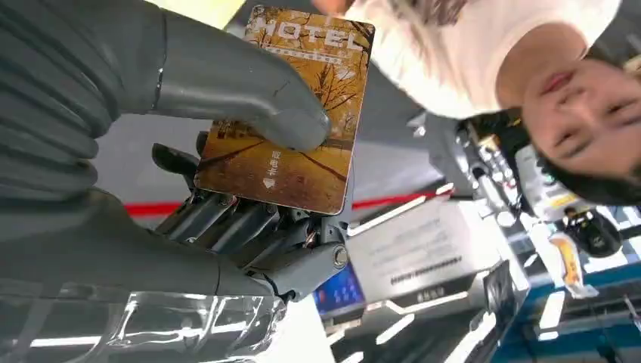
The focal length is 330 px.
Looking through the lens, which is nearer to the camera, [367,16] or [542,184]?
[367,16]

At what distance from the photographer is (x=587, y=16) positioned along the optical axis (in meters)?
0.56

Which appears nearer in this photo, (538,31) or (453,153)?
(538,31)

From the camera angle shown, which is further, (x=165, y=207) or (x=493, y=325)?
(x=493, y=325)

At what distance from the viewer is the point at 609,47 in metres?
1.81

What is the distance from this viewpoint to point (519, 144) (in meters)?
1.66

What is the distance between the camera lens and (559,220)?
1.58 metres

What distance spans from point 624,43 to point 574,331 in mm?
2877

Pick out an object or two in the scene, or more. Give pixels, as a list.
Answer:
- orange hotel card (313, 63)

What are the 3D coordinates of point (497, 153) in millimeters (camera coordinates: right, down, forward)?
(987, -169, 1825)

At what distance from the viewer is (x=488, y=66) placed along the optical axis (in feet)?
1.97

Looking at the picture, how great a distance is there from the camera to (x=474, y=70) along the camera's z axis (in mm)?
622

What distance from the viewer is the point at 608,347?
301.3 centimetres

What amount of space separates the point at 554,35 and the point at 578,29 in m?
0.05

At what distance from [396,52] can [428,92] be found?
0.11 m

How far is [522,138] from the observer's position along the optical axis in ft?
5.42

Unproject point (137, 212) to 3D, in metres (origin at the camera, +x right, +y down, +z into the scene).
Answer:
(-0.598, 0.094, 1.062)

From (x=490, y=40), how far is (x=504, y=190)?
139.2cm
